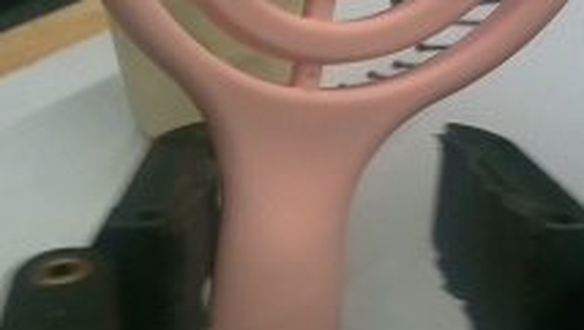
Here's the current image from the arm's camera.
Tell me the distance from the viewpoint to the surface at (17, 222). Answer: It's 29.5 centimeters away.
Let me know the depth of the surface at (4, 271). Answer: Its depth is about 27.3 centimeters.
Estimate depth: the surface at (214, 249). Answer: It's roughly 9.2 centimeters from the lens.
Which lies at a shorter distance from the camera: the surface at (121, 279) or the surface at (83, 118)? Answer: The surface at (121, 279) is closer.
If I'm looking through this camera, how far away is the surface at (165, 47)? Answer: Estimated at 8.4 centimeters.
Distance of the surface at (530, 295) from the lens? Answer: I'd say 7.7 centimeters.
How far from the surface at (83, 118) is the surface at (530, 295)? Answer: I get 32.6 centimeters.
